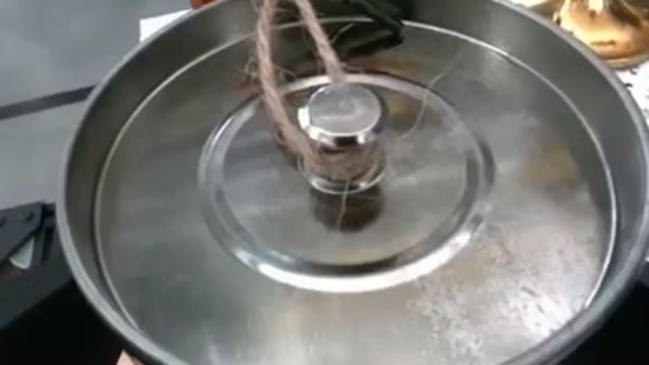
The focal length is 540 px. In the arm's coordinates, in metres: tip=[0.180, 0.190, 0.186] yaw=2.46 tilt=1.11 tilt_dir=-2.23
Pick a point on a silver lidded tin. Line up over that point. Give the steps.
Silver lidded tin: pixel (352, 199)
Spot straight below the gripper: (338, 249)
Offset right in the image ≈ 0.002 m
Offset up in the image ≈ -0.004 m
Image right, in the arm's axes = (cos(yaw), sin(yaw)) = (cos(2.46), sin(2.46)) = (-0.777, 0.630)
Image up, in the arm's axes = (-sin(yaw), cos(yaw)) = (-0.630, -0.777)
Move = offset right * image right + offset up * image up = 0.002 * (-0.777, 0.630) + (-0.004) * (-0.630, -0.777) = (0.001, 0.004) m
New position = tip + move = (0.180, 0.190) + (0.001, 0.004) = (0.181, 0.194) m
Distance to move = sqrt(0.001^2 + 0.004^2) = 0.004 m
Lined up before moving (within 0.02 m)? 0.004 < 0.02, so yes
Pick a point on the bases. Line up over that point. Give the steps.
Bases: pixel (593, 9)
Spot straight below the gripper: (338, 249)
Offset right in the image ≈ 0.105 m
Offset up in the image ≈ 0.118 m
Image right, in the arm's axes = (cos(yaw), sin(yaw)) = (cos(2.46), sin(2.46)) = (-0.777, 0.630)
Image up, in the arm's axes = (-sin(yaw), cos(yaw)) = (-0.630, -0.777)
Move = offset right * image right + offset up * image up = 0.105 * (-0.777, 0.630) + 0.118 * (-0.630, -0.777) = (-0.156, -0.026) m
New position = tip + move = (0.180, 0.190) + (-0.156, -0.026) = (0.024, 0.164) m
Distance to move = sqrt((-0.156)^2 + (-0.026)^2) = 0.158 m
Lined up before moving (within 0.02 m)? 0.158 >= 0.02, so no
